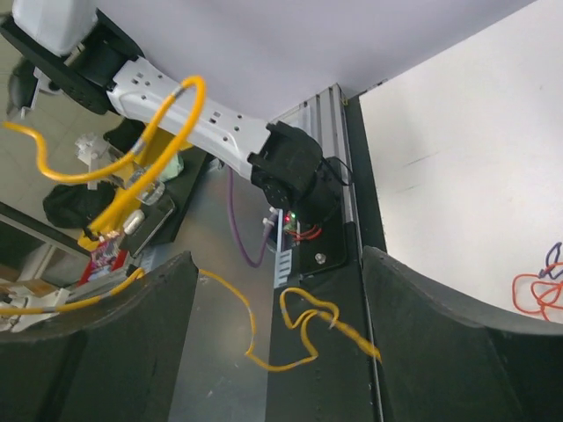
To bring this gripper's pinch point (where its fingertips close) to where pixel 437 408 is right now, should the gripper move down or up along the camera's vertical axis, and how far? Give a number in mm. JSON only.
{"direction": "down", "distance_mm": 28}

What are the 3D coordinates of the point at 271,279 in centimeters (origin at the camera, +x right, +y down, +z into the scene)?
(-1.6, 9.2, 49.8)

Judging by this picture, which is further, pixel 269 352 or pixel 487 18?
pixel 487 18

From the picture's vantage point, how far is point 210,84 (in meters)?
0.706

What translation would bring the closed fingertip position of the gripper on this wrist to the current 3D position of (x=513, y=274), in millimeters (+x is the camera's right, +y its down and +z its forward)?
(216, 37, 166)

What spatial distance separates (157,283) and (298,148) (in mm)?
321

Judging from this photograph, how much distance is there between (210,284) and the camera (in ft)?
1.884

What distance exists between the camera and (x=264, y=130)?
40.5cm

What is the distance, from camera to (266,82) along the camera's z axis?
0.696 meters

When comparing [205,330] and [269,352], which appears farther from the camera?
[205,330]

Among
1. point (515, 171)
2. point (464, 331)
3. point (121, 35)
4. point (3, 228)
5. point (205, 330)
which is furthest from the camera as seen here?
point (3, 228)

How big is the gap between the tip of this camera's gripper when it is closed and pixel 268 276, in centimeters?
36.3

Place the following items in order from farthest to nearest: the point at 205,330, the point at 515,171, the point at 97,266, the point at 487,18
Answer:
1. the point at 97,266
2. the point at 487,18
3. the point at 205,330
4. the point at 515,171

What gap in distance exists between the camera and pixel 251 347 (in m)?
0.448

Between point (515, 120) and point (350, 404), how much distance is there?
0.370 metres

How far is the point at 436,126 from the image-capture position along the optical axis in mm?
470

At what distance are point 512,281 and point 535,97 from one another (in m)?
0.238

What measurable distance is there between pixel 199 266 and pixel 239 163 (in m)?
0.284

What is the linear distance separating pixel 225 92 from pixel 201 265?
1.189 feet

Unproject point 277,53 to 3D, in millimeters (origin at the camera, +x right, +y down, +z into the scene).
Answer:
(-10, -308, 648)

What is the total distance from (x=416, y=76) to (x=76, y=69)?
486 millimetres

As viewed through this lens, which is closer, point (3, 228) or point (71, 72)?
point (71, 72)

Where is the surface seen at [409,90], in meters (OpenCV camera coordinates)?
(0.203, -0.201, 0.547)

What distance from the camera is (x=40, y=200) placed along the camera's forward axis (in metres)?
2.437

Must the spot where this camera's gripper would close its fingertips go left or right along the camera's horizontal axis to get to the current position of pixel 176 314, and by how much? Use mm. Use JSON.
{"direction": "left", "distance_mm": 36}

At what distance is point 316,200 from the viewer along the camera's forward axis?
450 mm

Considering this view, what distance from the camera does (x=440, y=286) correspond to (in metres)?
0.100
